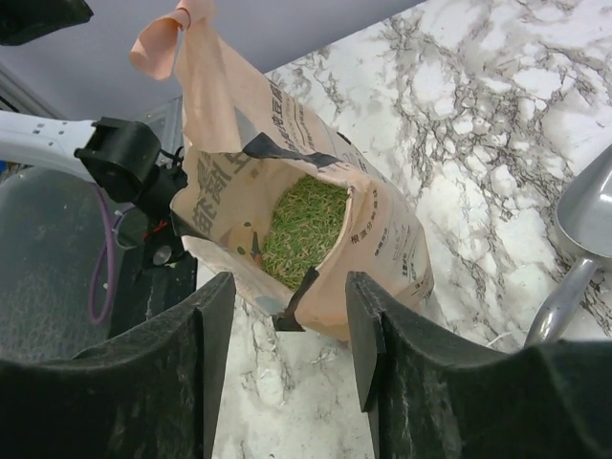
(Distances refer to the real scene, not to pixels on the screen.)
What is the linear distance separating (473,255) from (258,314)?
225mm

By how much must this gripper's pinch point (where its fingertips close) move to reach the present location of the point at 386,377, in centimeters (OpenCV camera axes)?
(2.4, 1.3, -6.9)

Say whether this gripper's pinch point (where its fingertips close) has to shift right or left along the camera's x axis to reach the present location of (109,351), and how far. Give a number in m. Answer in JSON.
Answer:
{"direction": "left", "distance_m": 0.031}

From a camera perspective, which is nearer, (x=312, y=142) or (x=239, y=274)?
(x=239, y=274)

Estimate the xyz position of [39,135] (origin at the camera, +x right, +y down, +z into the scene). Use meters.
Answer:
(-0.321, -0.115, 0.446)

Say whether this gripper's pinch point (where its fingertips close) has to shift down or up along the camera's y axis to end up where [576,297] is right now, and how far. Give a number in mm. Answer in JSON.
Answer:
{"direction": "down", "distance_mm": 29}

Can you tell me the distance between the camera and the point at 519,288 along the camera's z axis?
319 mm

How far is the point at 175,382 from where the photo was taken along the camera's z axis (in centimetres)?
7.7

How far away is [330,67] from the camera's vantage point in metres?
0.595

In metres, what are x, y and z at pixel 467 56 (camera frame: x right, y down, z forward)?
(0.210, -0.230, 0.492)

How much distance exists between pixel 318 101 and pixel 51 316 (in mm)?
497

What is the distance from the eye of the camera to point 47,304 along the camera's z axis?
55.1 centimetres

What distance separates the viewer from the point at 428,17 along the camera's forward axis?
56.7 cm

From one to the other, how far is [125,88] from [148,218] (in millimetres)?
314

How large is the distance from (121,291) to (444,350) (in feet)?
1.687

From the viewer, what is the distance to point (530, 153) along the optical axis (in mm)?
382

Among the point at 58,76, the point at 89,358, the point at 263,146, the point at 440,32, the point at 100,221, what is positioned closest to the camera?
the point at 89,358

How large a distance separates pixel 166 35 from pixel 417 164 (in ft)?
1.071

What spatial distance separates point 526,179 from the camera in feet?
1.212

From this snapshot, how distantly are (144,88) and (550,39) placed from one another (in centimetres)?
65.6

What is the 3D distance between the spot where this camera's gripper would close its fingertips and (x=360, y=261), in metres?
0.074

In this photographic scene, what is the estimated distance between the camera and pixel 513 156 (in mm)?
387

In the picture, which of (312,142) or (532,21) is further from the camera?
(532,21)

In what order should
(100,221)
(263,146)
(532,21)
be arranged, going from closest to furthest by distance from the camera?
(263,146), (532,21), (100,221)

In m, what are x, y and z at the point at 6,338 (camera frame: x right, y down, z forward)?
(-0.441, 0.158, 0.544)

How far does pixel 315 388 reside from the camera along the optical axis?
0.341 m

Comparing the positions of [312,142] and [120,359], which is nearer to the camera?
[120,359]
